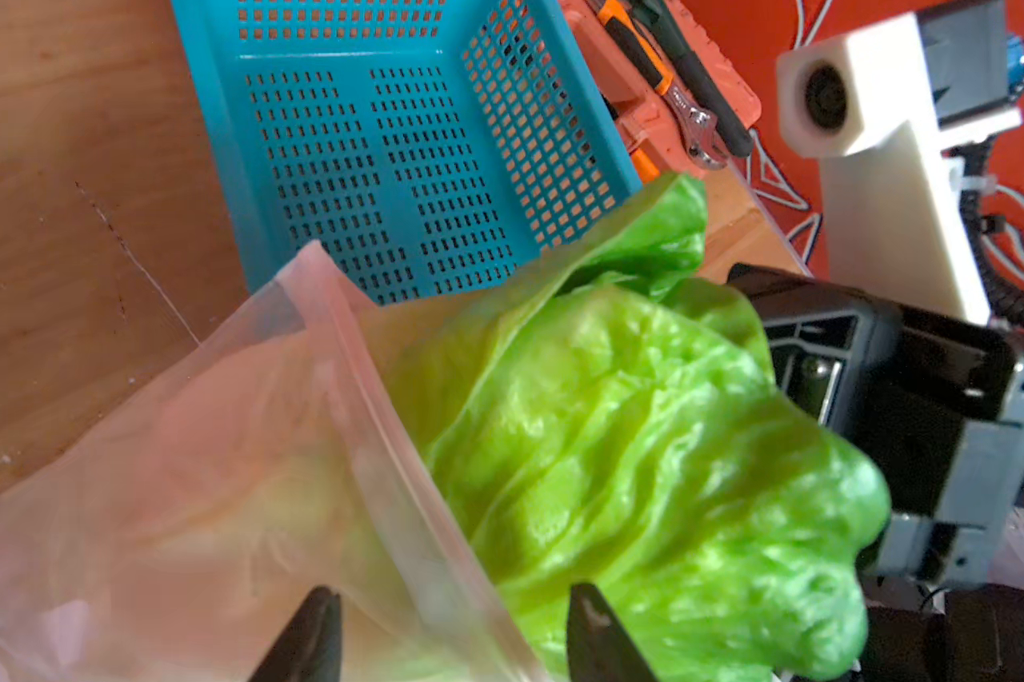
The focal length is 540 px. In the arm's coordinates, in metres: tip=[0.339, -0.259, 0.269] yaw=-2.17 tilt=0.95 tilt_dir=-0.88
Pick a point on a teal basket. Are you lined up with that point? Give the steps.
Teal basket: at (414, 136)
Going straight down, the gripper lands at: (293, 579)
Error right in the image ≈ 0.060 m
Error up in the image ≈ 0.312 m
Image right, in the arm's axes = (cos(yaw), sin(yaw)) = (cos(-2.17), sin(-2.17)) = (-0.564, -0.826)
Image up, in the arm's axes = (-sin(yaw), cos(yaw)) = (0.826, -0.564)
Move = error right * image right + error up * image up = 0.060 * (-0.564, -0.826) + 0.312 * (0.826, -0.564) = (0.224, -0.226) m
New position = tip + move = (0.339, -0.259) + (0.224, -0.226) = (0.563, -0.485) m
Length of the move = sqrt(0.224^2 + (-0.226)^2) = 0.318 m
Lined up (within 0.02 m)? 0.318 >= 0.02, so no
